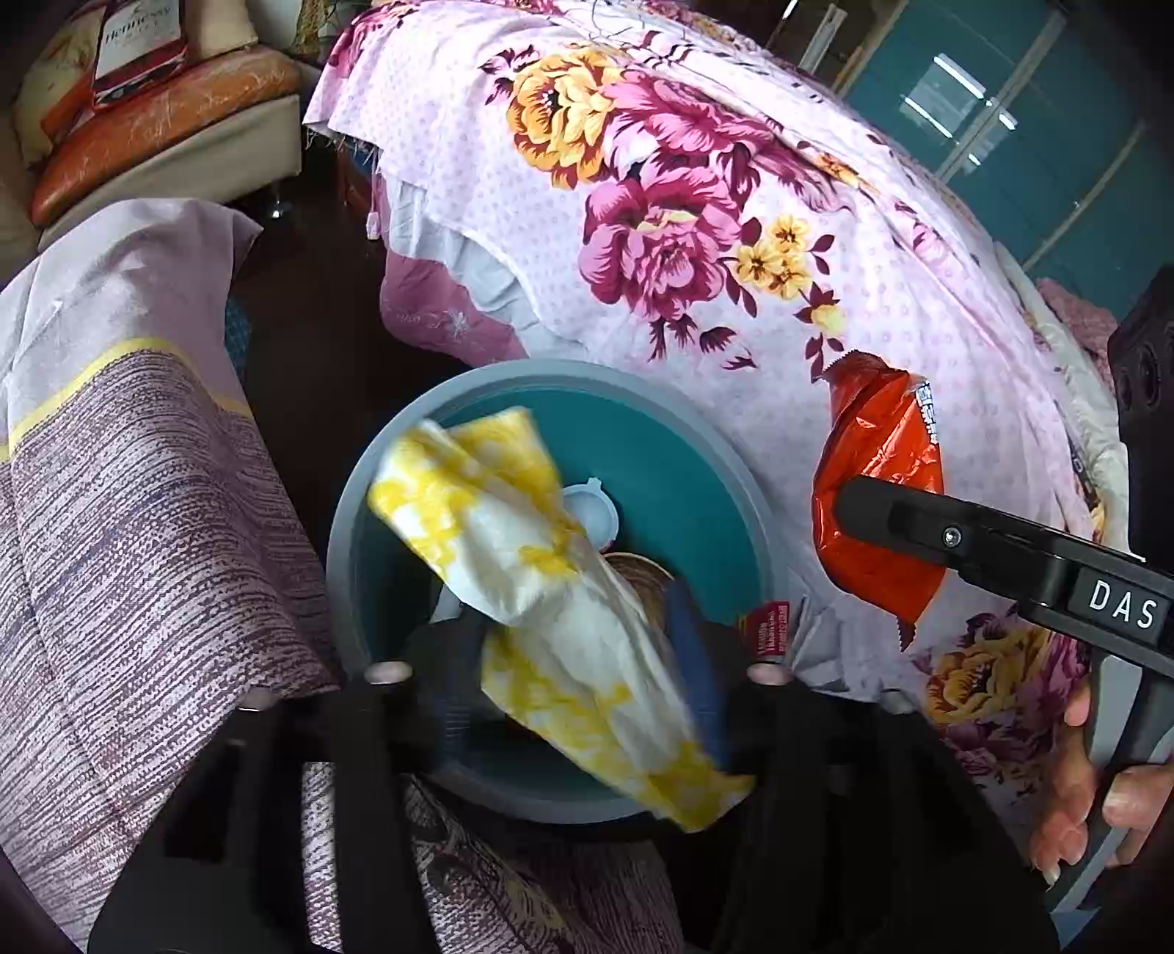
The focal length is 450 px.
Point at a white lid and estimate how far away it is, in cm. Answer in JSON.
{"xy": [591, 509], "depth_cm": 32.8}
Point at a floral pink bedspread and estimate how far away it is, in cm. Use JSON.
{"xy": [698, 183], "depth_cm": 21.9}
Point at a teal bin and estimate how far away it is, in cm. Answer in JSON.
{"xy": [698, 470], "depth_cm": 26.8}
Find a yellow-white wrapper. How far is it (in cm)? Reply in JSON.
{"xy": [529, 557], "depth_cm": 11.1}
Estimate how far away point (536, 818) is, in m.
0.147
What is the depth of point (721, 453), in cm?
25.4
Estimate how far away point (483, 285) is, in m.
0.407
